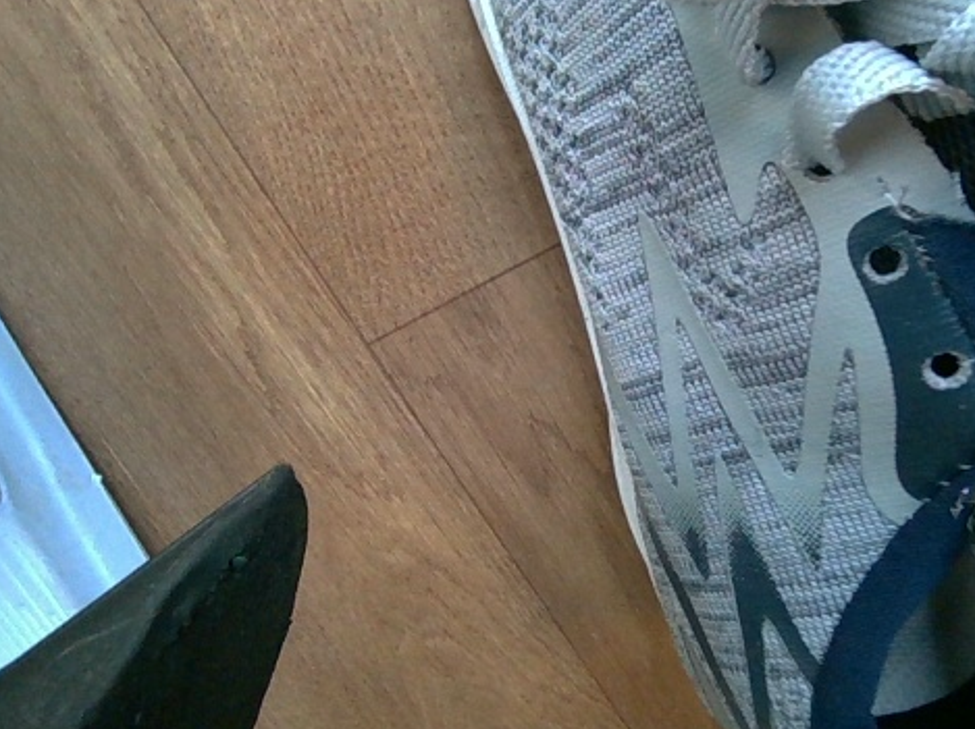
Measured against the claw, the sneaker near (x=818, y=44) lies right.
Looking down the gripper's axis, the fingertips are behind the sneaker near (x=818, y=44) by 1.2 centimeters.
